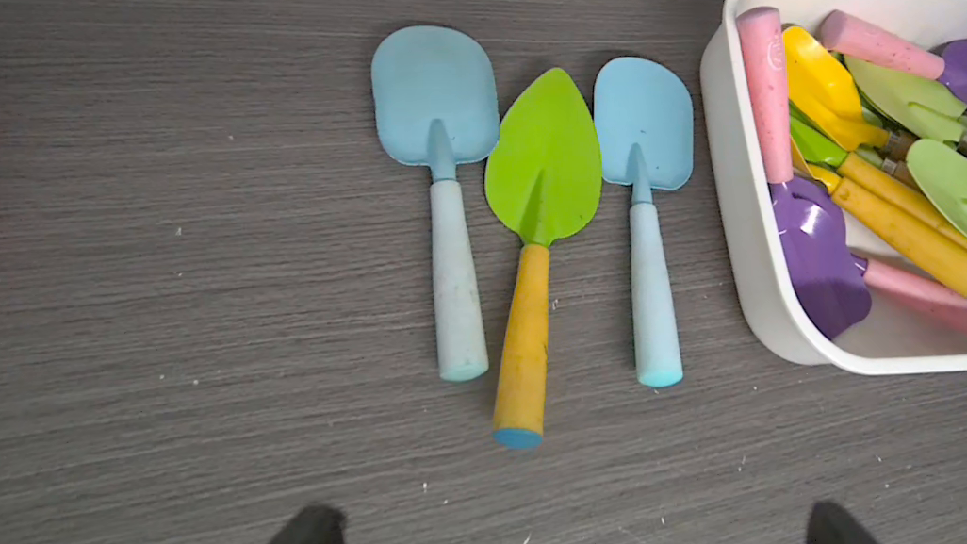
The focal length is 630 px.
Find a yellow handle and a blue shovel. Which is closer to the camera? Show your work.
Yellow handle: at (526, 332), depth ≈ 33.3 cm
Blue shovel: at (432, 69), depth ≈ 38.7 cm
Compare the depths: 33.3 < 38.7
Answer: yellow handle
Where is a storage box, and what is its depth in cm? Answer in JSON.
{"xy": [764, 292], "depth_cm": 36.4}
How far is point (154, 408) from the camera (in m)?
0.30
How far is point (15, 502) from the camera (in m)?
0.27
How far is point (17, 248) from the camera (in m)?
0.30
